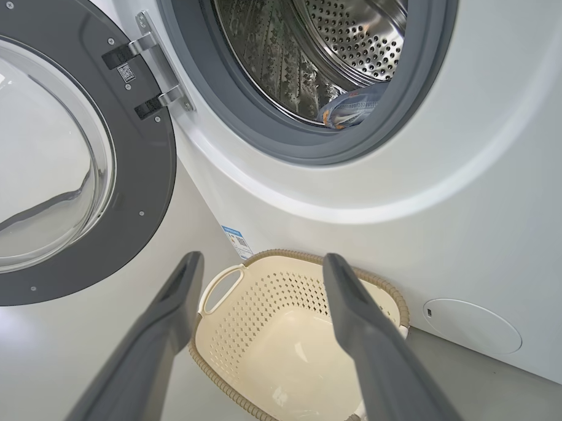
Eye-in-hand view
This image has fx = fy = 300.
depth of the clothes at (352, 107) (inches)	15.3
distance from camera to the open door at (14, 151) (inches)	13.3
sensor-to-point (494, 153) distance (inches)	9.2
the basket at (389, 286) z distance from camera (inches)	15.4
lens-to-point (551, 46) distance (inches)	7.1
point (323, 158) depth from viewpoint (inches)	14.3
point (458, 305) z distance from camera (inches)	14.1
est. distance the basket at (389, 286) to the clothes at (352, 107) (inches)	9.2
